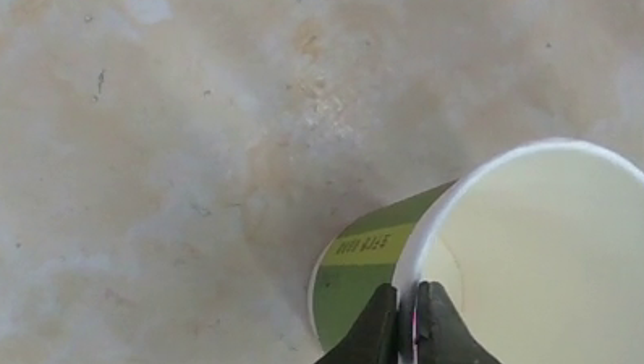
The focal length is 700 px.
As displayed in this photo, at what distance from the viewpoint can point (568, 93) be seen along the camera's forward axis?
0.291 m

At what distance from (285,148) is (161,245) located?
0.178 feet

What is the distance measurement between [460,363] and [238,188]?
0.533 feet

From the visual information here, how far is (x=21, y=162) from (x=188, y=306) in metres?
0.069

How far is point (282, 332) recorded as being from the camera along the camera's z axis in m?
0.251

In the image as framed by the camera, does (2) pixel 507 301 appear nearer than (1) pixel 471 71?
Yes

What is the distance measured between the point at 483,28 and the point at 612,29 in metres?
0.067

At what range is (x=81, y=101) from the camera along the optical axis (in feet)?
0.776

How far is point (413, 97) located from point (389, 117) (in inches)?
0.51

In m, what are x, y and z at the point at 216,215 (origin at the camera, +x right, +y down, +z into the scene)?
(-0.035, 0.012, 0.246)

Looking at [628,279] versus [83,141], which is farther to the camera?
[83,141]

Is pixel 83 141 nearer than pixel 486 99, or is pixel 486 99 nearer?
pixel 83 141

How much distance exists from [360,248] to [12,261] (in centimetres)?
10.8

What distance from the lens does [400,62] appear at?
27.0cm

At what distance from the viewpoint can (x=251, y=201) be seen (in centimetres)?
25.0

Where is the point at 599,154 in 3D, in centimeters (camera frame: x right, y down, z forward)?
(6.8, -0.7, 16.4)

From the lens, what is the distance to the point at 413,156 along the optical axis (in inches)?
10.60

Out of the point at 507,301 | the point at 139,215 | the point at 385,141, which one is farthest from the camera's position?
the point at 385,141

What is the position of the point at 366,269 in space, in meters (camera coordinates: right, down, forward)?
(0.013, 0.024, 0.194)

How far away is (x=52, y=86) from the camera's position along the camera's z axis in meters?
0.234

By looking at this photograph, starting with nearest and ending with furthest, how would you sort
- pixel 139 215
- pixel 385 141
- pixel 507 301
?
pixel 507 301, pixel 139 215, pixel 385 141

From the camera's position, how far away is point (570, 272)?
0.650 feet

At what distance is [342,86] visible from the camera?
0.262m
